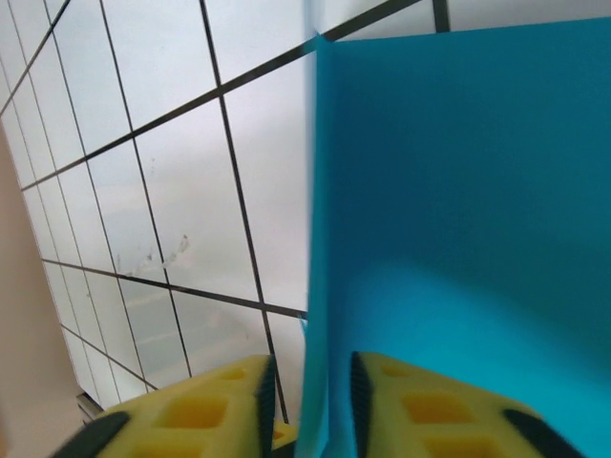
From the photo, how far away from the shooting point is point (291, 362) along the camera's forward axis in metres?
0.176

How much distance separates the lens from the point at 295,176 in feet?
0.475

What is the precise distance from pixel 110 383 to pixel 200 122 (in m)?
0.382

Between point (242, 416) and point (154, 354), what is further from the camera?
point (154, 354)

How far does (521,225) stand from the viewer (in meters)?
0.090

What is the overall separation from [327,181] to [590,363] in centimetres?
8.7

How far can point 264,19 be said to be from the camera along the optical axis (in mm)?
136

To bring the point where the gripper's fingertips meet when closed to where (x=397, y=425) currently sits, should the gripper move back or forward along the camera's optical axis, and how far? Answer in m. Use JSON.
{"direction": "back", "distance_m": 0.034}

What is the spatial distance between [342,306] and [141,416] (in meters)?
0.084

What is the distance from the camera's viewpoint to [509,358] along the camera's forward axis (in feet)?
0.329

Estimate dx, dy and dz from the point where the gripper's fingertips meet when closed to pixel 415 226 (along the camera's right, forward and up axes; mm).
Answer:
(30, 16, 36)

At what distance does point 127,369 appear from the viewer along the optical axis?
1.214 ft

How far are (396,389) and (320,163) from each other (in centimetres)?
8.0

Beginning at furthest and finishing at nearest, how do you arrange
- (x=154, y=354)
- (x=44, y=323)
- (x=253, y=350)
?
(x=44, y=323) > (x=154, y=354) > (x=253, y=350)

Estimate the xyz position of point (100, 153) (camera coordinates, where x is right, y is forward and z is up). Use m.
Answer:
(-0.153, 0.280, 0.060)

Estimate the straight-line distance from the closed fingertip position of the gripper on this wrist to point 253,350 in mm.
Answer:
110

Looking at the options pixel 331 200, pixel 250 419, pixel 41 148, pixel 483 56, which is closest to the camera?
pixel 250 419

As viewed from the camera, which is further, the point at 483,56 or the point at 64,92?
the point at 64,92

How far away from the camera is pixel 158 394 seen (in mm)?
70

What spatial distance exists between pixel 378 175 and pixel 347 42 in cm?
4.1

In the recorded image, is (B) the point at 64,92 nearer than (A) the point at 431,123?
No

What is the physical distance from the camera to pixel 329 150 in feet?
0.408

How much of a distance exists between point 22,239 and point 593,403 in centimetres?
67.1

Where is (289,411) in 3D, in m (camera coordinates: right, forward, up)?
(-0.008, 0.187, -0.089)

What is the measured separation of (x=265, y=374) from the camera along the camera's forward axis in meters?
0.077

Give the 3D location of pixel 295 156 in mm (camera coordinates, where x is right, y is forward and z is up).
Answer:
(-4, 142, 29)

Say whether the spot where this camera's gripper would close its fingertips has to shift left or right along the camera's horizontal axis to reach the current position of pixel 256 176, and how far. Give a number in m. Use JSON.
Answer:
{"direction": "left", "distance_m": 0.023}
